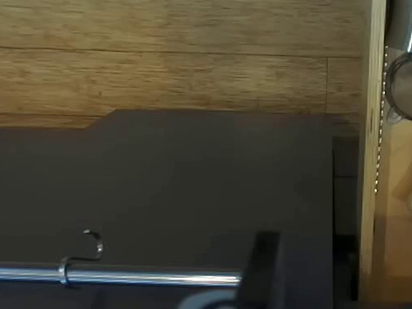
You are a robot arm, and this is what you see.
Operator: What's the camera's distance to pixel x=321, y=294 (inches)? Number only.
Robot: 20.6
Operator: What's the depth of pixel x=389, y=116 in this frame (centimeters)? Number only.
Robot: 62.1
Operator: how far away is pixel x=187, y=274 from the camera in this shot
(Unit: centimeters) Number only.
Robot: 47.7
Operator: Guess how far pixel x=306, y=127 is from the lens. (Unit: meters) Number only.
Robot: 1.133
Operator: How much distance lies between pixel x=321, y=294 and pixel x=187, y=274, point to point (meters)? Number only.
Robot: 0.128
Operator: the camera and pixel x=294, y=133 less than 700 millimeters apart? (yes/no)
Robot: no
